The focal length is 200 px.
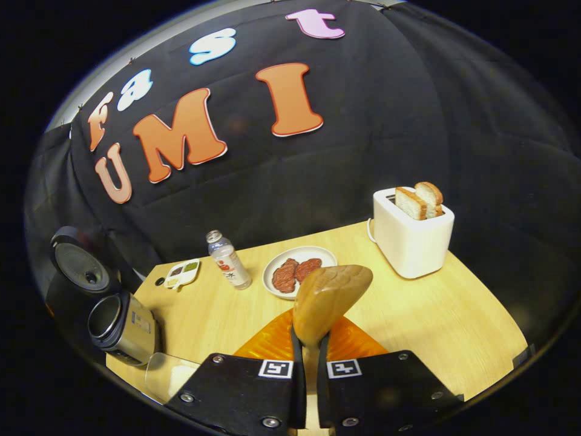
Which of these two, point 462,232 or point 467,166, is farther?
point 462,232

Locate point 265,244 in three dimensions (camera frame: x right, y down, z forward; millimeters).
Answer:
(-97, 116, 748)

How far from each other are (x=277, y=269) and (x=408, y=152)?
0.63 metres

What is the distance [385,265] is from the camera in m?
0.42

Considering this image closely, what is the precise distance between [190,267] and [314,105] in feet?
2.53

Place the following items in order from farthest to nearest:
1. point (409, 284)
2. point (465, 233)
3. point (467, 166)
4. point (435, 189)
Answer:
point (465, 233), point (467, 166), point (409, 284), point (435, 189)

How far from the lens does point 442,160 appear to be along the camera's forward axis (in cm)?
54.4

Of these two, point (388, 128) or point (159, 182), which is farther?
point (159, 182)

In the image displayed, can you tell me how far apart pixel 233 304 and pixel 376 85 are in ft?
2.87

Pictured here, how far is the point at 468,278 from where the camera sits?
0.870 ft

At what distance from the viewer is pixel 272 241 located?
741 millimetres

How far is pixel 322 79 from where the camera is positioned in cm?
46.4

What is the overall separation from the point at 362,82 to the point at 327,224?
1.977ft

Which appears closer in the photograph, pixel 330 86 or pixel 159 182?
pixel 330 86

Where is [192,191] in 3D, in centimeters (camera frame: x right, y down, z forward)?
(-36.7, -11.1, 64.9)

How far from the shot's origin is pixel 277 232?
0.72 meters

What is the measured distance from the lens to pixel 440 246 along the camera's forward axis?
0.29 meters

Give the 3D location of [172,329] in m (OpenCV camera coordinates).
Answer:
(-0.337, 0.342, 0.372)

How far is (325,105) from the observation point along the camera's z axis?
0.51 meters

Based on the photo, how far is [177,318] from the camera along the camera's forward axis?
0.41 meters

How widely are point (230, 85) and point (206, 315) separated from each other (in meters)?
0.78

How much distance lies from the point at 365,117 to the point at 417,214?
1.408ft

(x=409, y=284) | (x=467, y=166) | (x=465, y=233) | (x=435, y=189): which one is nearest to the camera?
(x=435, y=189)
